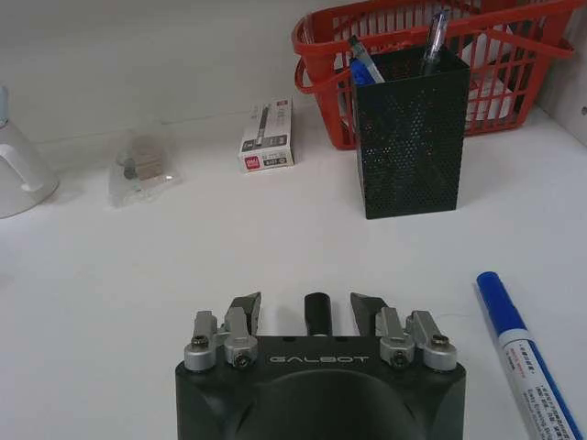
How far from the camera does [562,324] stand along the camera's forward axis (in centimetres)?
18.5

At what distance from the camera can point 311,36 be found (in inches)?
15.23

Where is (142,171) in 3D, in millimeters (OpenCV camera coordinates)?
(-161, -58, 398)

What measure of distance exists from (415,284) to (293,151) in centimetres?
21.2

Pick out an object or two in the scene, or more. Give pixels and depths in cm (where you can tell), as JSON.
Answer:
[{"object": "red basket", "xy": [477, 64], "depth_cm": 29.3}, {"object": "black mesh pen holder", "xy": [410, 131]}, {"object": "blue marker", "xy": [525, 358], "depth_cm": 16.2}]

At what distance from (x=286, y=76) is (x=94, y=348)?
379 millimetres

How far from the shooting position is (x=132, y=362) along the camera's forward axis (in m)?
0.215

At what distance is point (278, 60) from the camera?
45.2 cm

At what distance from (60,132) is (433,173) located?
1.830 feet

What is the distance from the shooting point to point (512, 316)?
7.07 inches

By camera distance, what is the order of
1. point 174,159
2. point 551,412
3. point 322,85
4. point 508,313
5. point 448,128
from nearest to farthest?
point 551,412, point 508,313, point 448,128, point 322,85, point 174,159

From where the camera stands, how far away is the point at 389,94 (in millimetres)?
216

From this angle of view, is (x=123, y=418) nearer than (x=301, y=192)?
Yes

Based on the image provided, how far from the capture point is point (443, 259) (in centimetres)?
23.2

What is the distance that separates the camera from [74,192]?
40.6cm

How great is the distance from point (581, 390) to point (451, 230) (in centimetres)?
11.6

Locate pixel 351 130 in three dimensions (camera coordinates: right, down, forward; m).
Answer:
(0.061, -0.088, 0.338)

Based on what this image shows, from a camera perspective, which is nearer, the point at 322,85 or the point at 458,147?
the point at 458,147
